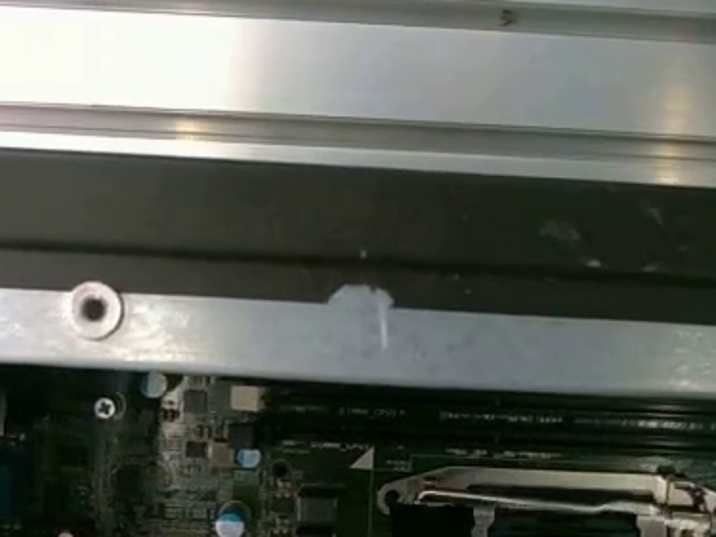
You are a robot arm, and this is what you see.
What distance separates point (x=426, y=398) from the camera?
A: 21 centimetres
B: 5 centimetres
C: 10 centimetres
A
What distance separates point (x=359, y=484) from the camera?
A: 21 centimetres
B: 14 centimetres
A
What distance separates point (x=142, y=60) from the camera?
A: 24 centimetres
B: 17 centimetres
A
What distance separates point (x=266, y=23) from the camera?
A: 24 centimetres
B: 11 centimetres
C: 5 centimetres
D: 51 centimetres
A
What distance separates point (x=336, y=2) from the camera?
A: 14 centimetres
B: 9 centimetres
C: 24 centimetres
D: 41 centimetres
C
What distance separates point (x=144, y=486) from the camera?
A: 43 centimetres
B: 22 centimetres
B
